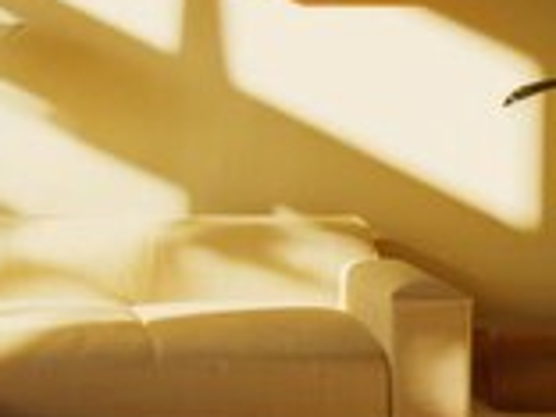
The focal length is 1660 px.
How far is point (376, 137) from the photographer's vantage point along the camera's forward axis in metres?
6.33

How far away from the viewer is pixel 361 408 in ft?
16.8

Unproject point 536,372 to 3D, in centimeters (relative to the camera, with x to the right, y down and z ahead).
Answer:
(88, 56, 591)

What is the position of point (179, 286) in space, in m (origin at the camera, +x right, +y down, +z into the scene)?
(-0.35, 0.27, 5.84)

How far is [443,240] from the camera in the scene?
6418 millimetres

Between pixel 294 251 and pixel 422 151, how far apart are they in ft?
2.53

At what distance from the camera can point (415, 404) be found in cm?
515

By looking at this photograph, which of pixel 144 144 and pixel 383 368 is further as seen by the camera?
pixel 144 144

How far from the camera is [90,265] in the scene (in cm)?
580

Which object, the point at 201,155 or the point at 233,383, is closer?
the point at 233,383

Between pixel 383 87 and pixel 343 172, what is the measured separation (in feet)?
1.16

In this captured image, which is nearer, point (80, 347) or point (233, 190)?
point (80, 347)

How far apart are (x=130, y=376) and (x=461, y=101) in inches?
79.6

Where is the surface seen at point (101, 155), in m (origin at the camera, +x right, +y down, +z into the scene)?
(-0.66, -0.20, 6.15)

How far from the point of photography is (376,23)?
6283 mm

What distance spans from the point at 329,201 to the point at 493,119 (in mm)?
695

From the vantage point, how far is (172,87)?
6187 mm

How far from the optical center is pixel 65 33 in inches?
240

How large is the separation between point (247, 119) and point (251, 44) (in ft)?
0.92

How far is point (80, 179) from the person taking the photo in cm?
614

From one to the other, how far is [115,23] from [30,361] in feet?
5.43
